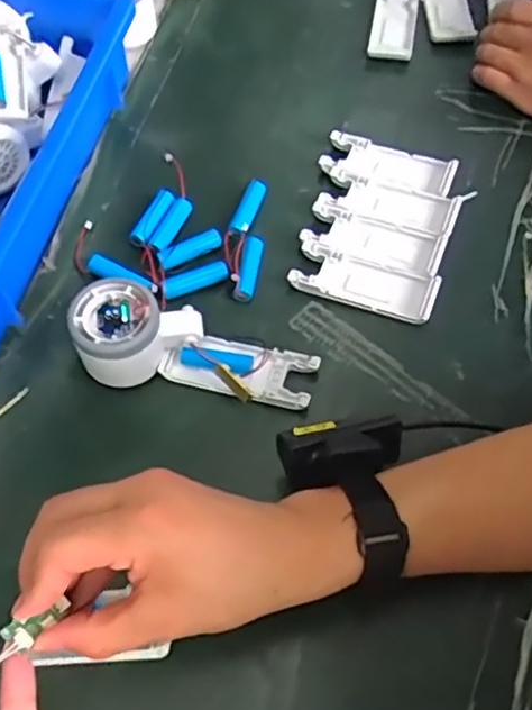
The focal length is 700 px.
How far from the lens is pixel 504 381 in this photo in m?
0.476

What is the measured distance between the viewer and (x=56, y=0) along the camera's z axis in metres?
0.609

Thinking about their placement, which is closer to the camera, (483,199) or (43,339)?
(43,339)

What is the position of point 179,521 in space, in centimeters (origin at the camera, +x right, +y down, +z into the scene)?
(-3.9, 7.6, 31.1)

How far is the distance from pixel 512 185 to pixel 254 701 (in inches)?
16.92

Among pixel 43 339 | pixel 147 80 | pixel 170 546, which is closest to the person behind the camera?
pixel 170 546

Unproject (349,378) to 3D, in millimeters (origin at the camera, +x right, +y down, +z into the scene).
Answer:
(58, 17, 480)

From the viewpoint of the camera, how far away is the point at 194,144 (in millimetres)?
598

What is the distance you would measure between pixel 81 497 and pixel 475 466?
0.211 metres

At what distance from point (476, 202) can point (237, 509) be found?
34.1 centimetres

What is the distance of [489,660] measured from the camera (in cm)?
38.3

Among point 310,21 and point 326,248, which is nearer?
point 326,248

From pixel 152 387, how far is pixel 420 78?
0.390m

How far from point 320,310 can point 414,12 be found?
351mm

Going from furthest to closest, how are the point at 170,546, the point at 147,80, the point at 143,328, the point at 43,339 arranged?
the point at 147,80 → the point at 43,339 → the point at 143,328 → the point at 170,546

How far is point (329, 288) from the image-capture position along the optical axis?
1.683 feet

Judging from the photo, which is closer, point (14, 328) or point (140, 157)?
point (14, 328)

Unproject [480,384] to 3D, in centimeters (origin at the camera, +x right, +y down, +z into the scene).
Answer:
(14.7, 2.1, 47.5)

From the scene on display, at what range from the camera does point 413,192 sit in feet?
1.832

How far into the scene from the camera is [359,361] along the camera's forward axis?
0.487 metres

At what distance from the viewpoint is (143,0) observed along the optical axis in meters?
0.659

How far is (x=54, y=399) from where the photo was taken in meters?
0.471

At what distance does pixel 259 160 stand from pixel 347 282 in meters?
0.146
